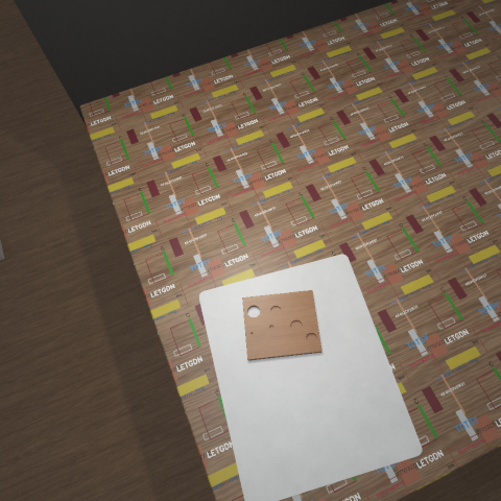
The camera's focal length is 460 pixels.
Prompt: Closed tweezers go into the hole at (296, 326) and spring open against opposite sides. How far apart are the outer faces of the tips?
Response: ~2.3 centimeters.

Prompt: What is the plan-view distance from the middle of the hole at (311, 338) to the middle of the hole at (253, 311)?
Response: ~11.9 centimeters.

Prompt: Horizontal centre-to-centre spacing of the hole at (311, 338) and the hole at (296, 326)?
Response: ~3.6 centimeters.

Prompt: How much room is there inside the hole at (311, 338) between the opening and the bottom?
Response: ~0.5 centimeters.

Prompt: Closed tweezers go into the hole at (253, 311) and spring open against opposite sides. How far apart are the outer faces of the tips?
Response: ~2.4 centimeters.

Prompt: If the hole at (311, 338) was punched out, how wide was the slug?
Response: ~2.1 centimeters.

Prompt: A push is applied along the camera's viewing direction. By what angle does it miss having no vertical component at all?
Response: ~64°.

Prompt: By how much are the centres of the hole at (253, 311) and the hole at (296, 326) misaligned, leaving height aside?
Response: ~8.5 centimeters.

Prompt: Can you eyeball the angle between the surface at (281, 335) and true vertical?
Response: ~90°.

